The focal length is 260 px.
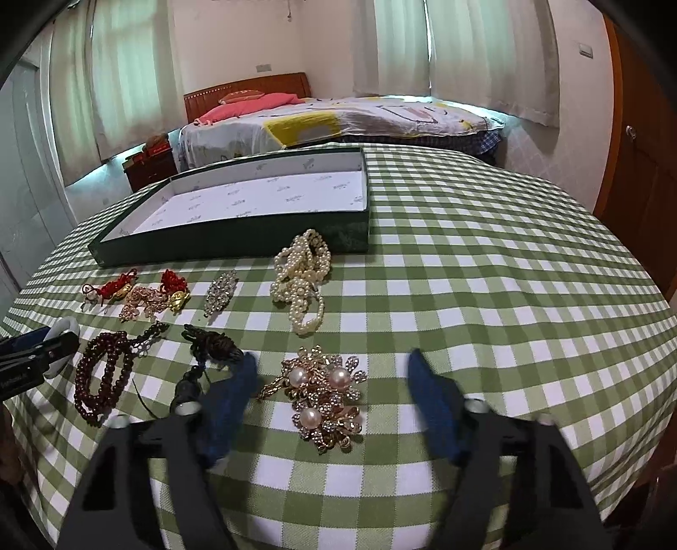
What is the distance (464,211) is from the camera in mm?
240

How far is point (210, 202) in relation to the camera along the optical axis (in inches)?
12.23

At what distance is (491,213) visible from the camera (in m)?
0.237

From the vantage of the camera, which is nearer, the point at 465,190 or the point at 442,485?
the point at 442,485

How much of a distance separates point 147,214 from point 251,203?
19.2cm

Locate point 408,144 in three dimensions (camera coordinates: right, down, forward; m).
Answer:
(0.284, -0.533, 0.804)

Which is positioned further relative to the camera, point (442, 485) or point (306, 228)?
point (306, 228)

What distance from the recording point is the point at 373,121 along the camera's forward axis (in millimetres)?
685

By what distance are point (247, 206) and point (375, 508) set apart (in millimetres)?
300

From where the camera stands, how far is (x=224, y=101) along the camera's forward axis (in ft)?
5.663

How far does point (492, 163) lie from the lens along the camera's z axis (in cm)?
125.7

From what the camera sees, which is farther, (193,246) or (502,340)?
(193,246)

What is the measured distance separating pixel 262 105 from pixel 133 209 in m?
2.056

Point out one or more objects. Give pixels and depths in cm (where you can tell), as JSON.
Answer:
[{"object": "pearl necklace", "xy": [303, 279]}, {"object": "gold pearl brooch", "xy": [324, 400], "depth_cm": 10.2}]

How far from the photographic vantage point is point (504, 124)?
1053 millimetres

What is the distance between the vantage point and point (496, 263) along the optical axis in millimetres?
173

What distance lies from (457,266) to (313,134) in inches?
23.89

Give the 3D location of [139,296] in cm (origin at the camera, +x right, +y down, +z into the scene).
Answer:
(-16.0, 0.5, 17.5)
